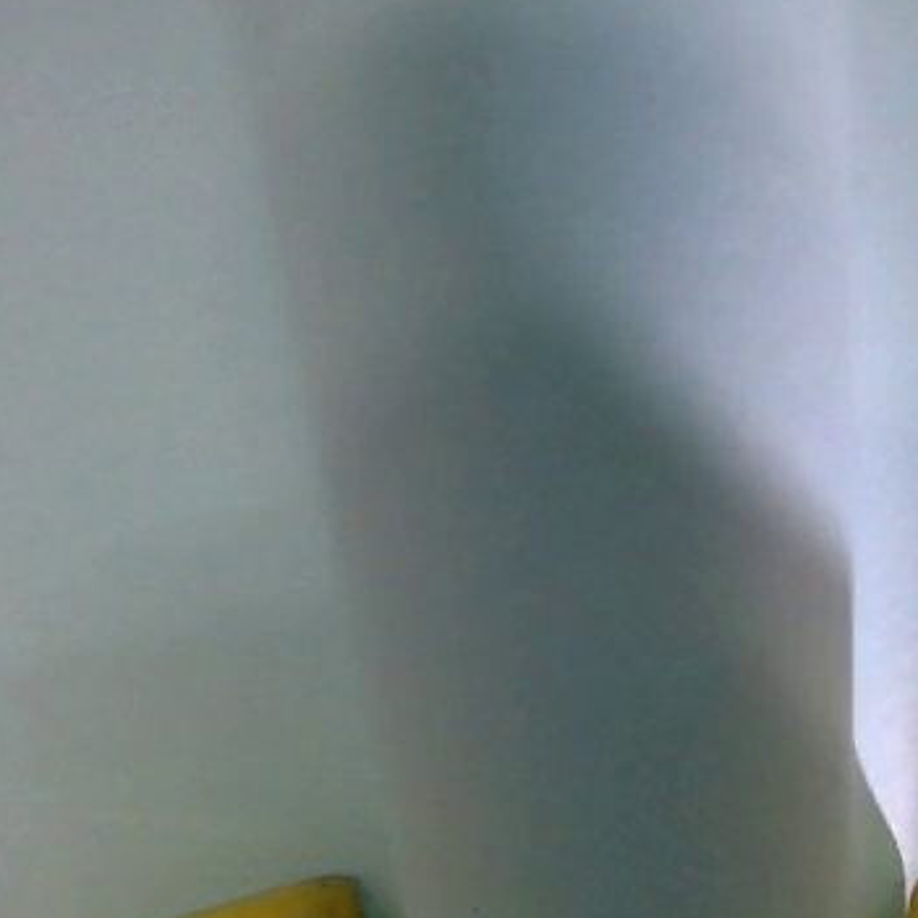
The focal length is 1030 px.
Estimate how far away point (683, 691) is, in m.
0.08
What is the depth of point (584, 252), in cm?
6.9
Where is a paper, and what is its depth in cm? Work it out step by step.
Location: (615, 579)
Endpoints: (340, 565), (838, 531)
Size in pixels = sqrt((838 - 340)**2 + (565 - 531)**2) = 499 px
Physical size ~ 3.9 cm
Distance = focal length * physical size / size in pixels = 1030 * 3.9 / 499 = 8.1 cm
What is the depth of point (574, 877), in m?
0.08
